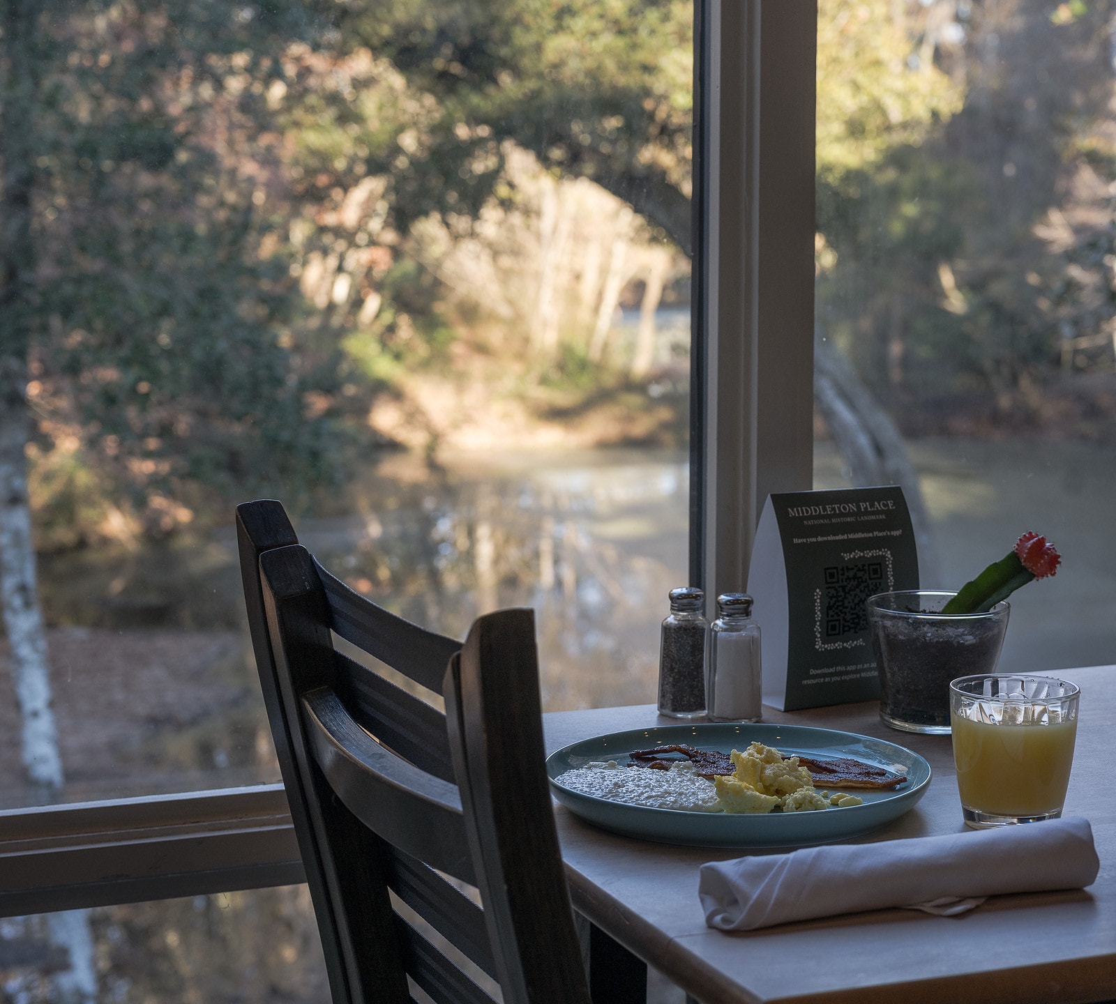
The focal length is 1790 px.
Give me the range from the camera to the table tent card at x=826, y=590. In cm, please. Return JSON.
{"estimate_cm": 148.6}
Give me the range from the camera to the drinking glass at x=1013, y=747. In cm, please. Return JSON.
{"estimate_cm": 115.0}
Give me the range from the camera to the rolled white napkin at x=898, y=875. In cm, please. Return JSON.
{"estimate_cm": 103.3}
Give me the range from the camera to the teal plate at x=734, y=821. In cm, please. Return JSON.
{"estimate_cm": 111.9}
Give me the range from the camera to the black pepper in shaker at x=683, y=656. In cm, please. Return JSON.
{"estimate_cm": 144.7}
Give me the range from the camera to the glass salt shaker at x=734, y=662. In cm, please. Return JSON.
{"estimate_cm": 140.8}
